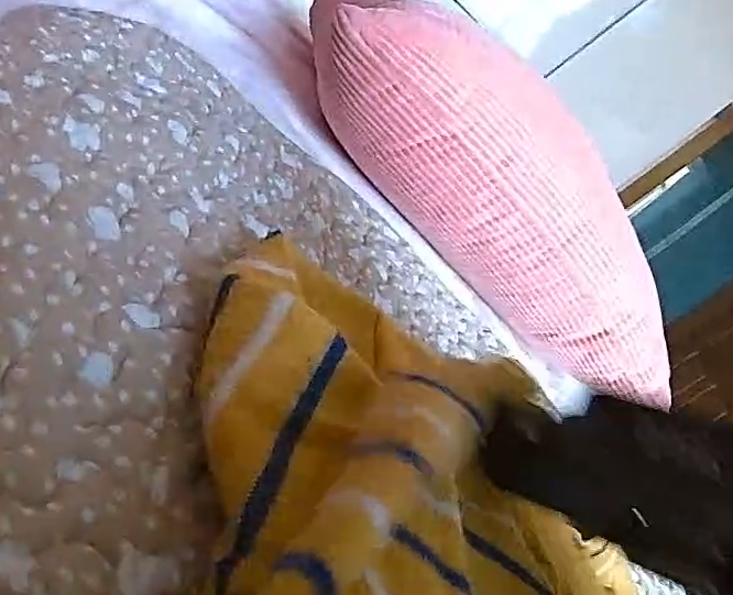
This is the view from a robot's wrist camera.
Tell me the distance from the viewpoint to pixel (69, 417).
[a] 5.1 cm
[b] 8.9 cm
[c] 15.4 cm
[c] 15.4 cm
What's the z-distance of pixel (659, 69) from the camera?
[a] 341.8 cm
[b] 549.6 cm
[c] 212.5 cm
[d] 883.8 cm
[c] 212.5 cm
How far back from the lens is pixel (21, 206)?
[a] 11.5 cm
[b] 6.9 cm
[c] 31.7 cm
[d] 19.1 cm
[d] 19.1 cm
